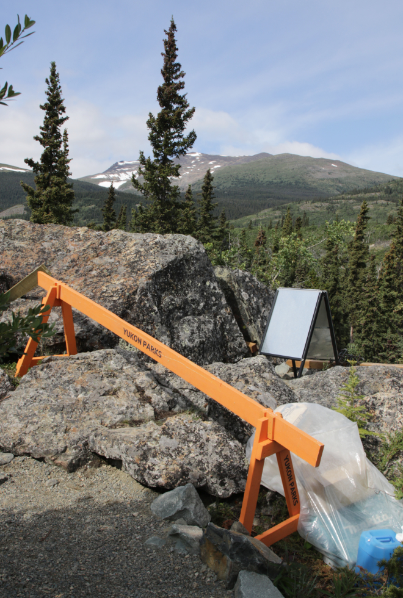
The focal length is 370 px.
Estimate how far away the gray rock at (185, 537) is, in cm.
288.1
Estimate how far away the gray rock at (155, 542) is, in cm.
288.7
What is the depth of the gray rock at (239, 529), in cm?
297.7
